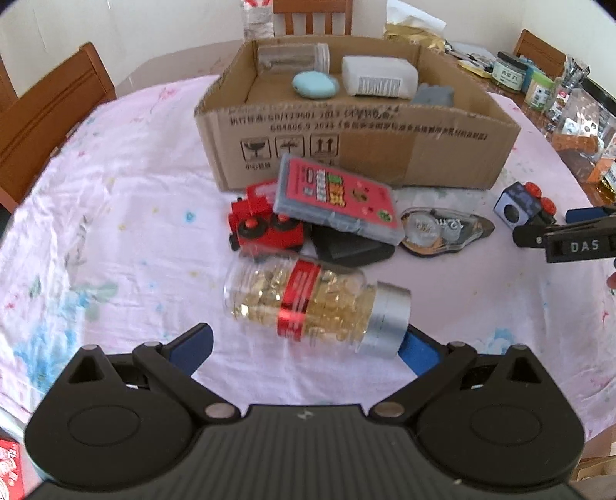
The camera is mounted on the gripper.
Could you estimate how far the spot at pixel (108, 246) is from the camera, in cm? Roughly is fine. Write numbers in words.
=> Twenty centimetres
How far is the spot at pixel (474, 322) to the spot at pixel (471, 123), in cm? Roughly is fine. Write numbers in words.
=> Fourteen centimetres
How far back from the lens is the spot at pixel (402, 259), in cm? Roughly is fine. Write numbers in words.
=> Nineteen centimetres
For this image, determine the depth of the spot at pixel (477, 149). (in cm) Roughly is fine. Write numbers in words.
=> Nineteen centimetres
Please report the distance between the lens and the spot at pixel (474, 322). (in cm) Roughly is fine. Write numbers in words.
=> Sixteen centimetres
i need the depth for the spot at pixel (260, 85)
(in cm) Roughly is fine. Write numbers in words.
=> Thirty-two centimetres
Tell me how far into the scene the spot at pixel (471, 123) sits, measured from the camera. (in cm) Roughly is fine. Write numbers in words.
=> Seventeen centimetres
